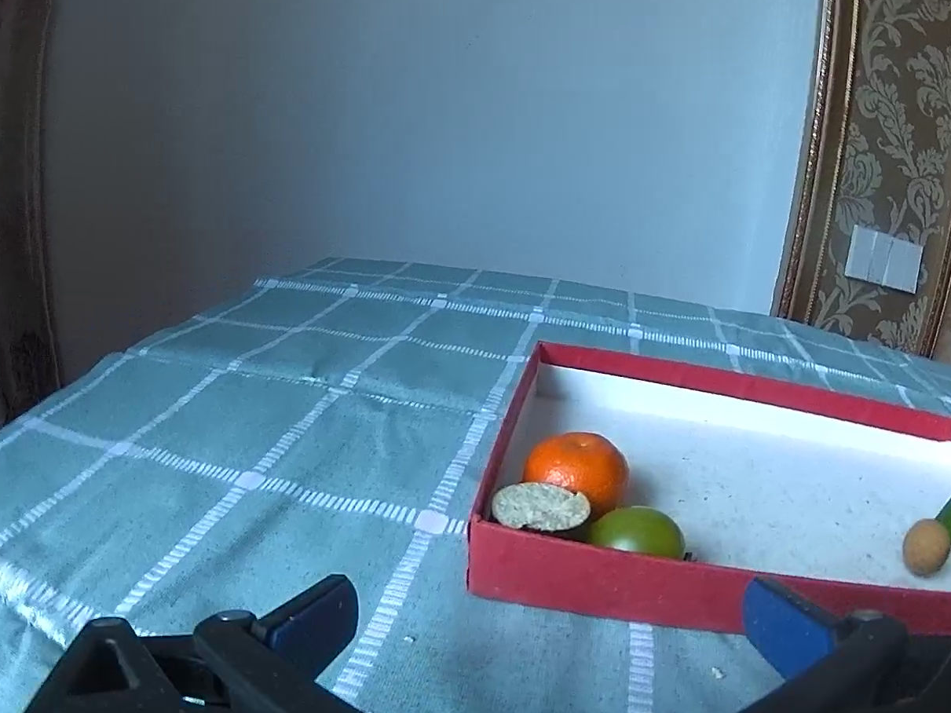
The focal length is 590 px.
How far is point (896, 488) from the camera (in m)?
0.31
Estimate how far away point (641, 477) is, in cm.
28.8
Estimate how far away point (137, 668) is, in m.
0.07
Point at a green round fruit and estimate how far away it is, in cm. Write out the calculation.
Pixel: (645, 530)
Endpoints: (595, 522), (682, 536)
Size in the image = sqrt((682 - 595)**2 + (536 - 522)**2) = 88 px
True size ~ 3.1 cm
Depth = focal length * true size / size in the image = 590 * 3.1 / 88 = 20.8 cm
